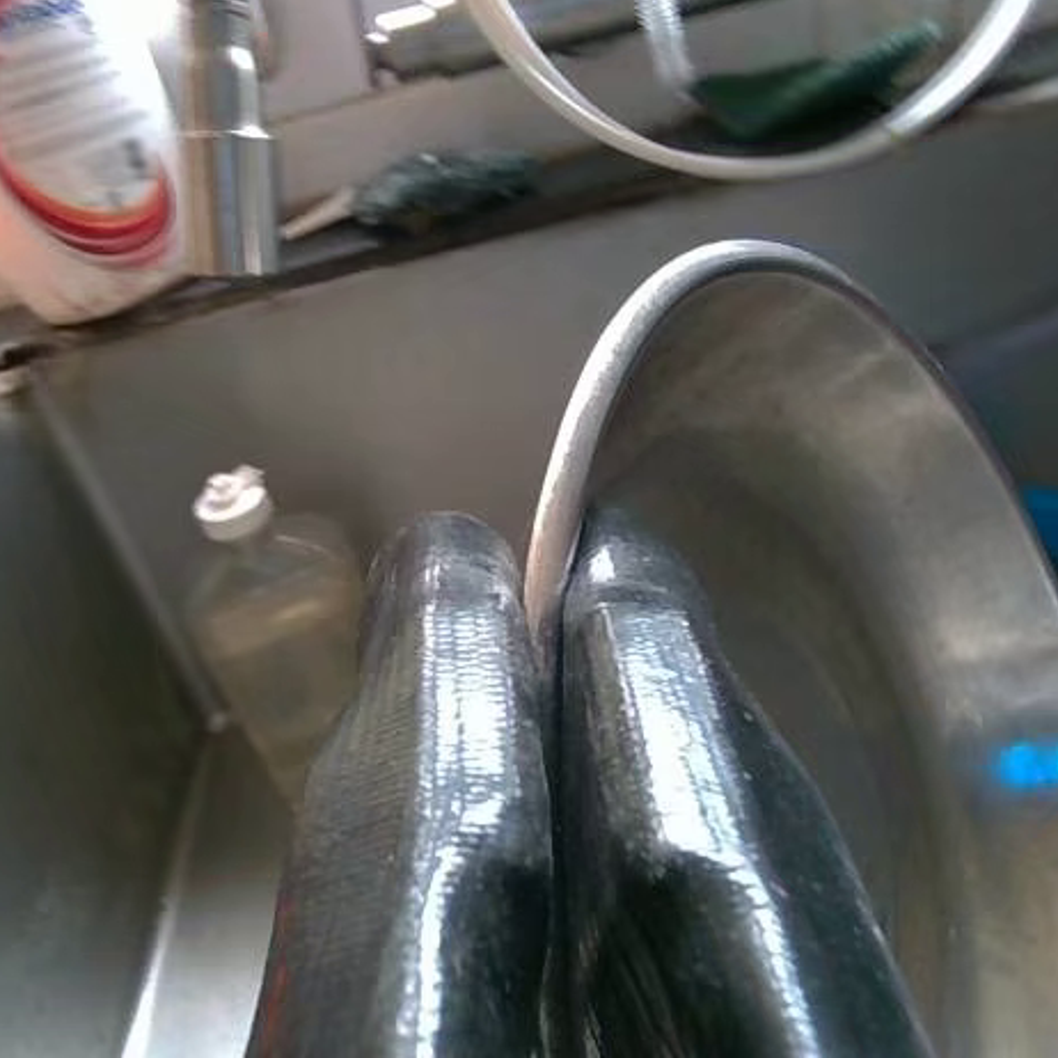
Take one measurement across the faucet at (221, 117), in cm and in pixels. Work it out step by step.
Actual span ~ 1.7 cm
Opposite edges: (185, 119), (260, 115)
Span in the image = sqrt((260 - 185)**2 + (119 - 115)**2) = 75 px
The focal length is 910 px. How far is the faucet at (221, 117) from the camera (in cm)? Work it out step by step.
Depth = focal length * actual span / span in the image = 910 * 1.7 / 75 = 20.6 cm
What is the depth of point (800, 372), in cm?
13.7
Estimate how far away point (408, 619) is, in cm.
6.7
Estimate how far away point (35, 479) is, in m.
0.379
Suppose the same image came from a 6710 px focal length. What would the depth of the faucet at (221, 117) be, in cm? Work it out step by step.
Depth = focal length * actual span / span in the image = 6710 * 1.7 / 75 = 152.1 cm
